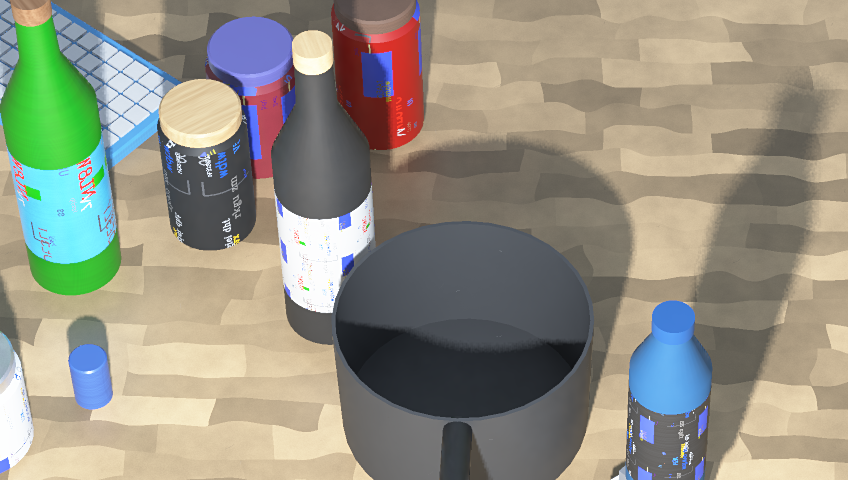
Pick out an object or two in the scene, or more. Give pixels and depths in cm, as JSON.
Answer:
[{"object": "cylinder", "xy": [90, 376], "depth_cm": 231.4}]

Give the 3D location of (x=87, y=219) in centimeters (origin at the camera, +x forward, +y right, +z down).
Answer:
(236.8, -27.0, -1.6)

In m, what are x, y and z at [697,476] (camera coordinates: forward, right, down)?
(2.162, 0.200, 0.173)

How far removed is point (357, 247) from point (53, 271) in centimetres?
26.9

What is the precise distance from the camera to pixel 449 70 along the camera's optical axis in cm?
259.0

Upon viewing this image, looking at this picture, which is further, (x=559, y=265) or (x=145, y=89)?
(x=145, y=89)

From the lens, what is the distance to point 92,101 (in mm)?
2307

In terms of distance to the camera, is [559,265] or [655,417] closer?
[655,417]

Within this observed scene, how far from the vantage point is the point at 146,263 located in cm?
244.8

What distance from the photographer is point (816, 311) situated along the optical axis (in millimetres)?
2393

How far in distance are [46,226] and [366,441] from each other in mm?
324

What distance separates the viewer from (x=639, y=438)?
6.982 feet

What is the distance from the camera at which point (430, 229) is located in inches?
91.04

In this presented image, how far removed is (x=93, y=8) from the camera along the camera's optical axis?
2.655 m

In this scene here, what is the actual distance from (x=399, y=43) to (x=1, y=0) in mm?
417

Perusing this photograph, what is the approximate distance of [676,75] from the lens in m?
2.578

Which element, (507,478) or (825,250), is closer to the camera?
(507,478)

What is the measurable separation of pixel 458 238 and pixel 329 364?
0.151 metres
